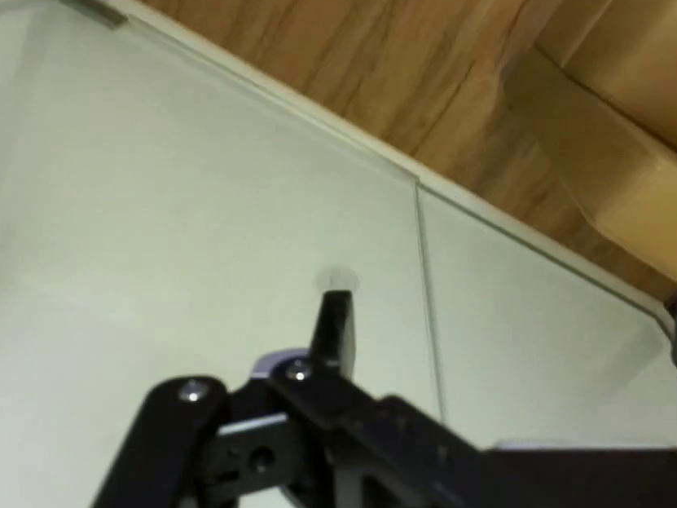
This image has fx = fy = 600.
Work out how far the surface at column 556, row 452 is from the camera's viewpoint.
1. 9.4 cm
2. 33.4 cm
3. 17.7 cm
1
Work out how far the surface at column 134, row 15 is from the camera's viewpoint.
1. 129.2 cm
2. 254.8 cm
1
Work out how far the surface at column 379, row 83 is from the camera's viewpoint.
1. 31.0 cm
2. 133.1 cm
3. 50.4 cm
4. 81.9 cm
2
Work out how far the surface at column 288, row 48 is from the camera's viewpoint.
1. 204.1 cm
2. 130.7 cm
2
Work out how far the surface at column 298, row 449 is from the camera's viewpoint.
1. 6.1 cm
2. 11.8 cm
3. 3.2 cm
2
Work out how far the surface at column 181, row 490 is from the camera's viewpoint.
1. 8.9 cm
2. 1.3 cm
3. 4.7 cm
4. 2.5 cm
1
